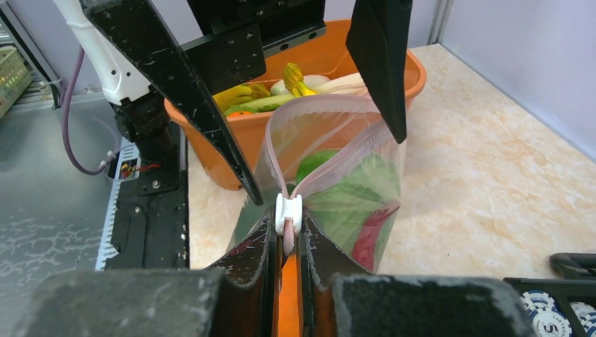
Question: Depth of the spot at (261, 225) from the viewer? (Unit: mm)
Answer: 116mm

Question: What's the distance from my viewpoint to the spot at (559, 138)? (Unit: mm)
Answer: 579mm

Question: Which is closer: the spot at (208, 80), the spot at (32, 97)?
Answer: The spot at (208, 80)

